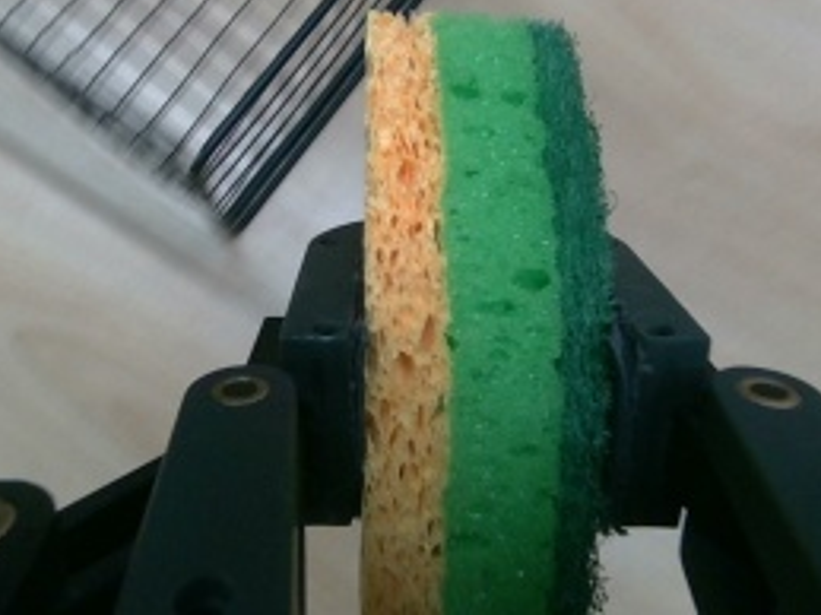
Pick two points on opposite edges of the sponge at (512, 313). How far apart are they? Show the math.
Real size ≈ 2.7 cm
Edges: (368, 312), (605, 314)
Size in pixels = sqrt((605 - 368)^2 + (314 - 312)^2) = 237 px
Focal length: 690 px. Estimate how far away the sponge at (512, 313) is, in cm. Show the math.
Distance = focal length * real size / size in pixels = 690 * 2.7 / 237 = 7.9 cm
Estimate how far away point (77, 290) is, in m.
0.22
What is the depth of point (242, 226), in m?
0.23
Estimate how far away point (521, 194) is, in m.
0.08
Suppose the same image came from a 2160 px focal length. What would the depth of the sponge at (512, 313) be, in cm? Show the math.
Distance = focal length * real size / size in pixels = 2160 * 2.7 / 237 = 24.6 cm
